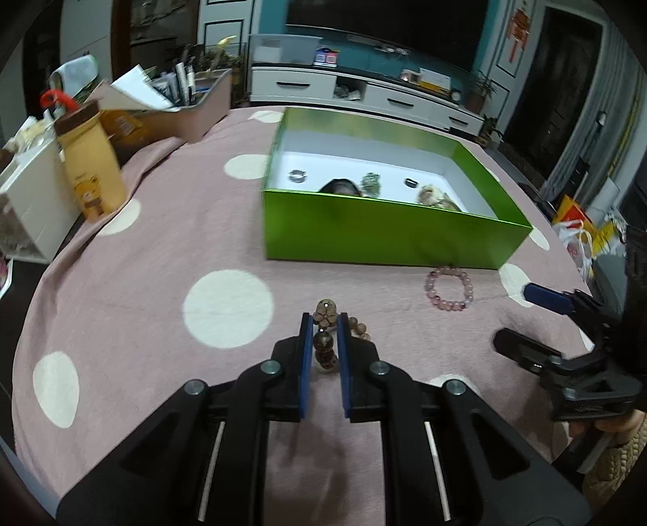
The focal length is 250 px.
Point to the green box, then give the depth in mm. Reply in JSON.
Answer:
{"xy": [388, 237], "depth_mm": 199}

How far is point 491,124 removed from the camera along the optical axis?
1912mm

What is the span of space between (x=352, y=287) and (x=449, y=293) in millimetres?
100

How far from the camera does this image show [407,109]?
5.464 ft

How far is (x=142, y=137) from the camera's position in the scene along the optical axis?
0.282m

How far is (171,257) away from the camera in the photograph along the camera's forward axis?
0.648 feet

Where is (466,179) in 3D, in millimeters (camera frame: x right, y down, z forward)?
(215, -116, 318)

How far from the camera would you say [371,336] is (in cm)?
18.2

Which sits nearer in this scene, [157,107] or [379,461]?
[379,461]

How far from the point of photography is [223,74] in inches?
13.61

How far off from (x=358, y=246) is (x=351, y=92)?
1916 millimetres

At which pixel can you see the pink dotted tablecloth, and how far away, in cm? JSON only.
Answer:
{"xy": [142, 283], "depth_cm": 17.4}

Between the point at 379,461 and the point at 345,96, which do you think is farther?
the point at 345,96

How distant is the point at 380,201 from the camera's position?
0.555ft

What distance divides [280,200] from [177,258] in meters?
0.115

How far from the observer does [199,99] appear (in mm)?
322

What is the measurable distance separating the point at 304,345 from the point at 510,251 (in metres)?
0.260

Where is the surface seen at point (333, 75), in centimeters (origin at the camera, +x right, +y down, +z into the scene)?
(7.3, -128.7, 142.5)

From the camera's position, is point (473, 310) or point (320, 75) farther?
point (320, 75)

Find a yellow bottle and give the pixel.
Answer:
(92, 170)

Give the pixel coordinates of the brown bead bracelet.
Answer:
[326, 320]

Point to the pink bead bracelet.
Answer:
(449, 288)
